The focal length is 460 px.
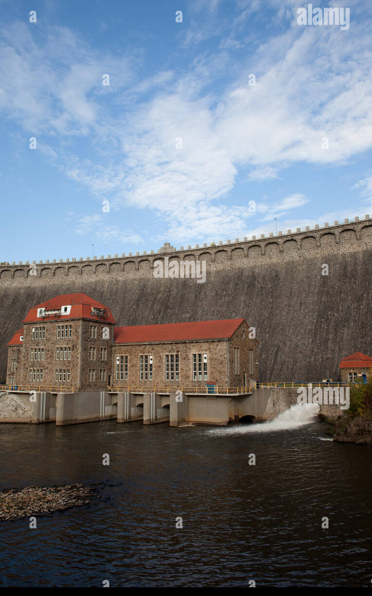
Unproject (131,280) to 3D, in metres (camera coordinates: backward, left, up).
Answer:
(-78.85, 9.49, 2.95)

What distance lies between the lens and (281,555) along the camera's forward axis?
46.8 feet

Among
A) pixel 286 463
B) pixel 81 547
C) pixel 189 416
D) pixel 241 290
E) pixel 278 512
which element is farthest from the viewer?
pixel 241 290

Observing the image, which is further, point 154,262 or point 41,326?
point 154,262

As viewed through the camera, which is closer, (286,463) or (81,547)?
(81,547)

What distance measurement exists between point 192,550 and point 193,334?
3161 cm

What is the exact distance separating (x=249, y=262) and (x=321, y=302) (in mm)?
14714

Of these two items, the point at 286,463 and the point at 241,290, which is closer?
the point at 286,463

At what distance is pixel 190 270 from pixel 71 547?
61.3 meters

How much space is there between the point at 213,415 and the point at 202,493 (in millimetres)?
21123

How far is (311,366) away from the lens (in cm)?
5327

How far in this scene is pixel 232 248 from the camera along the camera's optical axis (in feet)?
235

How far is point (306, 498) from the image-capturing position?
1975 centimetres

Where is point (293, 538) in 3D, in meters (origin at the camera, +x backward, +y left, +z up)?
(-15.57, -3.63, -8.15)

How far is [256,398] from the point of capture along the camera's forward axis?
44.1 m

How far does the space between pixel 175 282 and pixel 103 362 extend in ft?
92.8

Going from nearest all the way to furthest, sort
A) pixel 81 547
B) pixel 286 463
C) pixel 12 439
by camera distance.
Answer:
pixel 81 547 < pixel 286 463 < pixel 12 439

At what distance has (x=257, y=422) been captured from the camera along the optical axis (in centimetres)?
4329

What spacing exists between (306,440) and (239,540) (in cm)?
1969

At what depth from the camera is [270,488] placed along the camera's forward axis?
21.2m

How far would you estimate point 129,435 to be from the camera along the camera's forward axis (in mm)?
36629

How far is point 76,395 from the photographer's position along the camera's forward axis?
44590 mm

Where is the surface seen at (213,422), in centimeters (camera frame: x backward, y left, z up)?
(-4126, -248, -1123)
